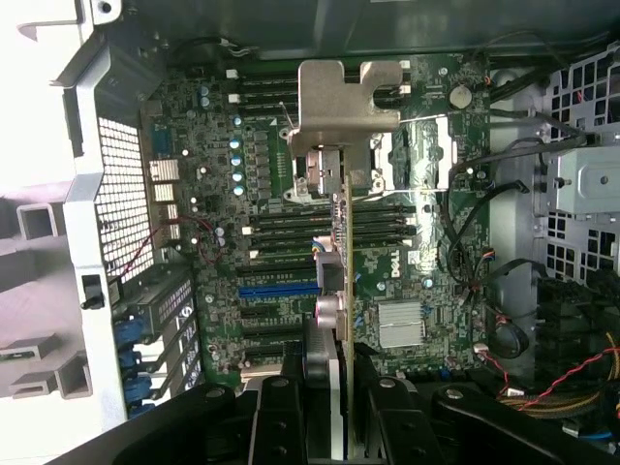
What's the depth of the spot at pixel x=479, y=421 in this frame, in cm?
8.8 centimeters
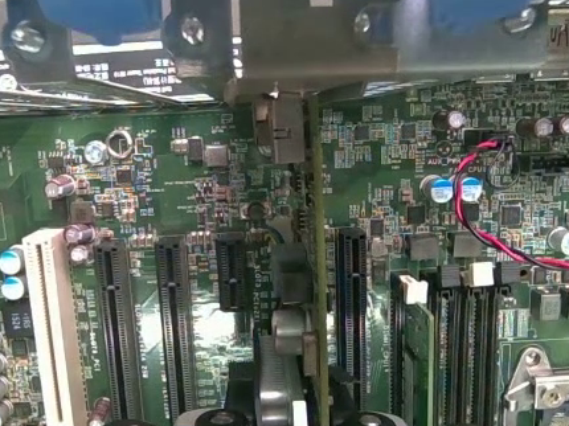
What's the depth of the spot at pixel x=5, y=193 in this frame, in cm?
17.2 centimeters
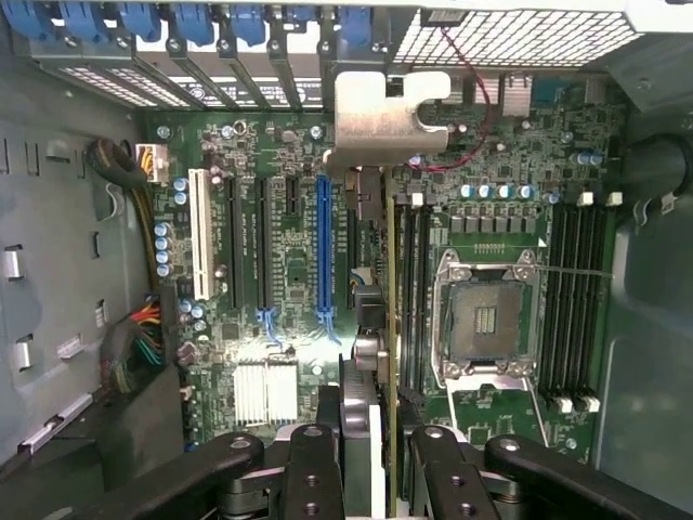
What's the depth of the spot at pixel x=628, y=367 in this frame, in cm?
29.0 centimeters
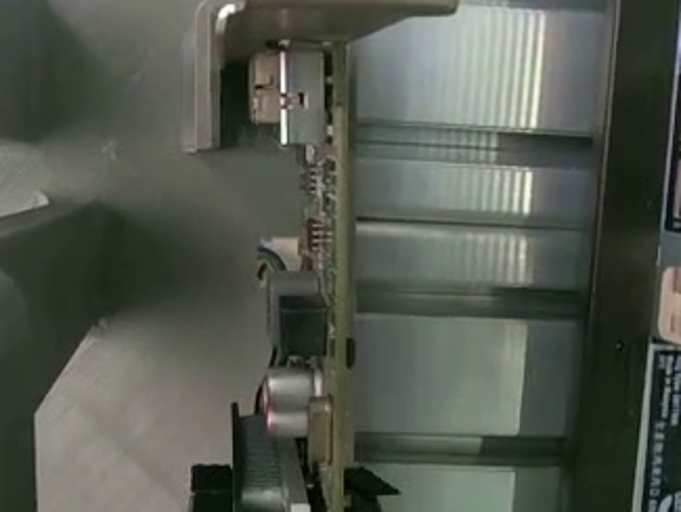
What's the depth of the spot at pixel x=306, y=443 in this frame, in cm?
13.5 centimeters
